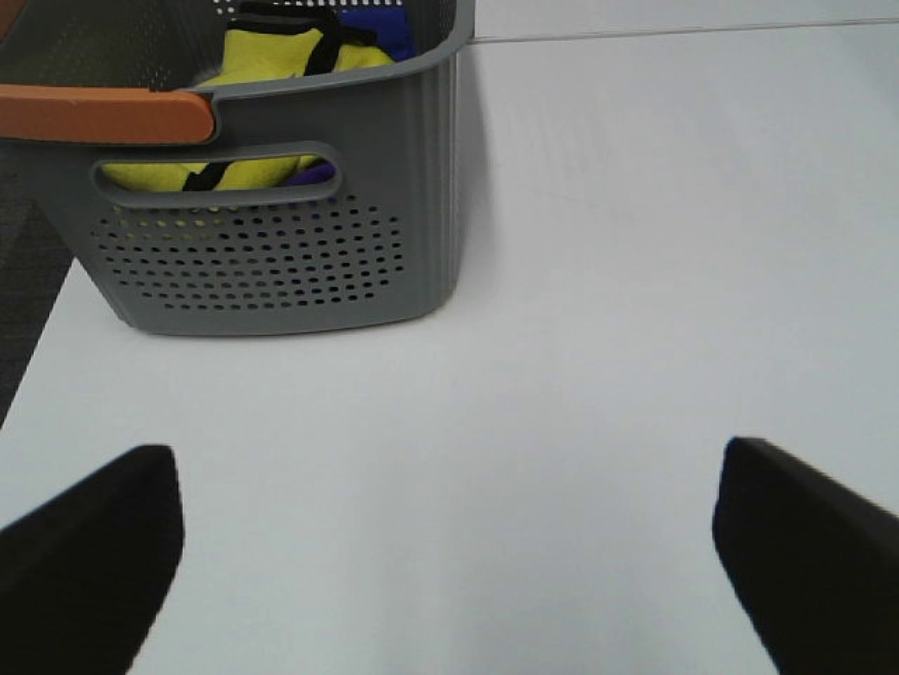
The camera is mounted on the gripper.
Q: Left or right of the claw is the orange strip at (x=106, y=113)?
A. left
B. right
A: A. left
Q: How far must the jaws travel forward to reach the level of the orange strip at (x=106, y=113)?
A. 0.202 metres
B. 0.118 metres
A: A. 0.202 metres
